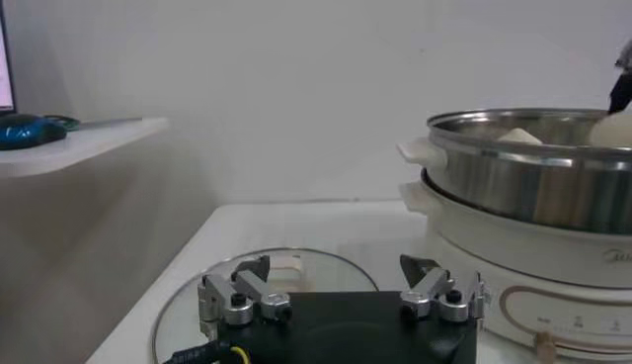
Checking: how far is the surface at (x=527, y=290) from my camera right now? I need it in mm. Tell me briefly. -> Around 313mm.
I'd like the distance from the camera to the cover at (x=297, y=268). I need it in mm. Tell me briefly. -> Estimated at 394mm.
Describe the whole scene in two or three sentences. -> A two-fingered gripper is in front of a white table with a clear round lid lying on it. To the right is a white electric cooker with a metal steamer on top, holding some white items. A plain pale wall is behind, and a white shelf on the left holds a blue and black object beside the edge of a screen.
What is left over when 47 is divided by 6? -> The remainder is 5.
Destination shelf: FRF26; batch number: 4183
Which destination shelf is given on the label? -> The destination shelf is FRF26.
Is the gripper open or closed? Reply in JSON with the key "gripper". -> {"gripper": "open"}
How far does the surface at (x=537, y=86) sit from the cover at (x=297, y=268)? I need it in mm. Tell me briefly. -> 626mm or so.
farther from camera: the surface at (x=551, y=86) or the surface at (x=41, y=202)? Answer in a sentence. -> I'd go with the surface at (x=41, y=202).
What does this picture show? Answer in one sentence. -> It shows a robot gripper at a white table with a clear lid and a white electric cooker topped by a metal steamer.
